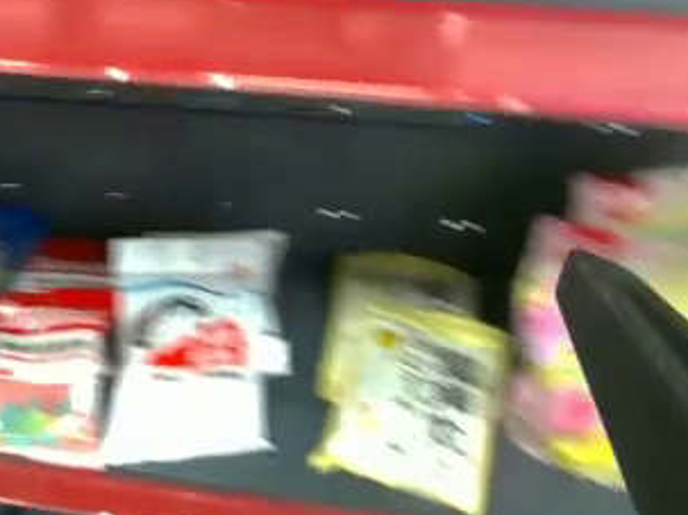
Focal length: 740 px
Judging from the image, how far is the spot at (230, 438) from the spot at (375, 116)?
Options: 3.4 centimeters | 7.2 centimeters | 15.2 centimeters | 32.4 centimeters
32.4 centimeters

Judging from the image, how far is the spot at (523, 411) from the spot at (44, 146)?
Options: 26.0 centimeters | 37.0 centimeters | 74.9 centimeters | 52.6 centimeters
52.6 centimeters

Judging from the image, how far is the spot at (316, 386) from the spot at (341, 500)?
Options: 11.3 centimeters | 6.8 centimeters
11.3 centimeters

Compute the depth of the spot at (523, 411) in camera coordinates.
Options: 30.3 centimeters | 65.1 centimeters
65.1 centimeters

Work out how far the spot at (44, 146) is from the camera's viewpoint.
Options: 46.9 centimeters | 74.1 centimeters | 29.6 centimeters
74.1 centimeters

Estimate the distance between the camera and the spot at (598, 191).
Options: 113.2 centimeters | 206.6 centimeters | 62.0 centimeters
62.0 centimeters

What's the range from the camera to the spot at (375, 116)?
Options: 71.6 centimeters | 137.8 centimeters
71.6 centimeters

